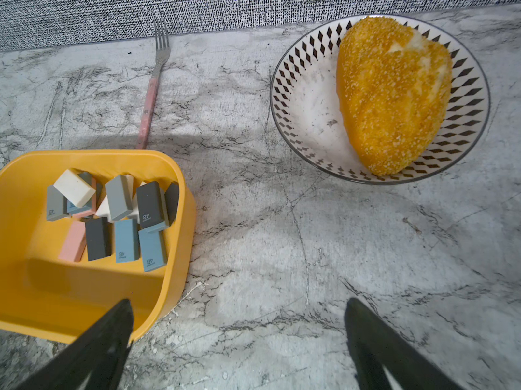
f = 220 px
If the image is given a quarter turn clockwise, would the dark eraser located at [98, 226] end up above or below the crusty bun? above
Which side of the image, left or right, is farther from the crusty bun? left
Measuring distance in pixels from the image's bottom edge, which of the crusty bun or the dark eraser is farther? the crusty bun
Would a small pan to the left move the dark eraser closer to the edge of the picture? no
